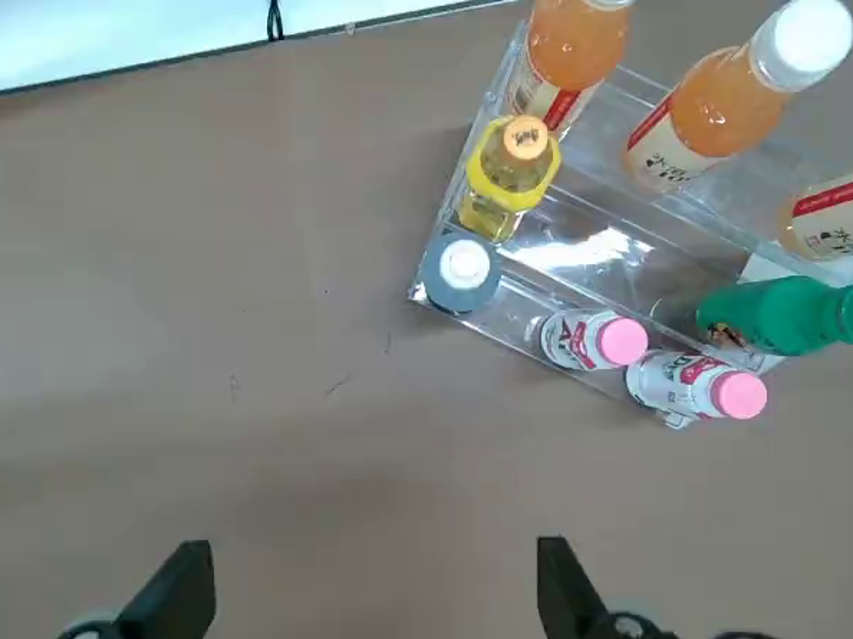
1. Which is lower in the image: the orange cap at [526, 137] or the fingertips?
The fingertips are lower in the image.
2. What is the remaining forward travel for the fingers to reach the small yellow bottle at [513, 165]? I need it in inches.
About 8.8 in along the axis.
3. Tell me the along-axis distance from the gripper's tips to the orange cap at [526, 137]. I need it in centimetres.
Roughly 21.2 cm ahead of the tips.
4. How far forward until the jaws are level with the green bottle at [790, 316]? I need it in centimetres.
27.6 cm along the approach axis.
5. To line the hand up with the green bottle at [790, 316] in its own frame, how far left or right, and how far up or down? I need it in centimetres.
It's 29.8 cm to the right and 4.7 cm up in the gripper's frame.
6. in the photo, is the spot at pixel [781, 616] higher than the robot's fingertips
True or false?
False.
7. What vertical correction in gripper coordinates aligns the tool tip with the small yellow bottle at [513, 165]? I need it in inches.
You'd move 5.8 in up.
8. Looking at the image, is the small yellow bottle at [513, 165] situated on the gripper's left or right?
The small yellow bottle at [513, 165]? right.
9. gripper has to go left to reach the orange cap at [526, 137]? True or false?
False.
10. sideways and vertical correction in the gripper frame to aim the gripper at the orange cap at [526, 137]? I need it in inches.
To center the orange cap at [526, 137] on the tool axis, the gripper moves 3.1 in to the right and 6.4 in up.
